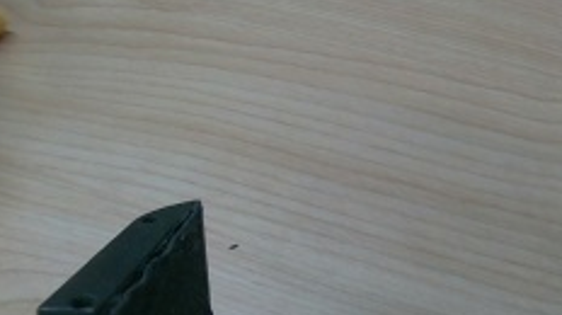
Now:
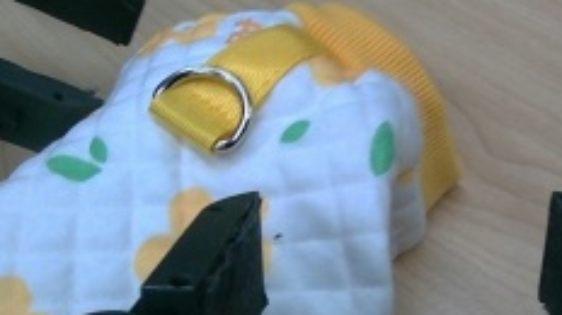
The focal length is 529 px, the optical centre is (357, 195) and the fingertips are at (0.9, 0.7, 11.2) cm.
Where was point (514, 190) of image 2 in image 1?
[61, 24]
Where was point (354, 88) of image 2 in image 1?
out of view
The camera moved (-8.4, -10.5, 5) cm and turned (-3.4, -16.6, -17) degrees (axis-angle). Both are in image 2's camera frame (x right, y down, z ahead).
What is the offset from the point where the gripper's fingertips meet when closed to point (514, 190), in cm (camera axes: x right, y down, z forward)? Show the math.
Same point in image 1: (61, 24)
Lens distortion: small
With the camera's turn undone = (61, 24) rotated by (3.4, 16.6, 17) degrees = (292, -46)
Shift in y = -46 - 190 = -236 px
Pixels from centre = -46 - 195 = -241 px
Depth = (focal length * move down - pixels from centre * move ahead) / shift = (529 * (-10.5) - (-241) * 5) / (-236) = (-5554.5 - (-1205)) / (-236) = -4349.5 / (-236) = 18.4 cm
Right of the camera = (x - centre x) * depth / focal length = (514 - 357) * 18.4 / 529 = 5.5 cm
Down from the camera = (y - centre y) * depth / focal length = (190 - 195) * 18.4 / 529 = -0.2 cm
From the fingertips = (right, down, depth) - fingertips = (5.5, -0.2, 18.4) - (0.9, 0.7, 11.2) = (4.6, -0.9, 7.2) cm
Would the fingertips close on that exact spot? no
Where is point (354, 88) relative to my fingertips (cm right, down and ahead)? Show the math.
Same point in image 1: out of view, so can't triangulate
Depth ≈ 13.0 cm
Right of the camera = (x - centre x) * depth / focal length = (354 - 357) * 13.0 / 529 = -0.1 cm
Down from the camera = (y - centre y) * depth / focal length = (88 - 195) * 13.0 / 529 = -2.6 cm
From the fingertips = (right, down, depth) - fingertips = (-0.1, -2.6, 13.0) - (0.9, 0.7, 11.2) = (-1.0, -3.3, 1.8) cm
Would the fingertips close on that exact spot? no
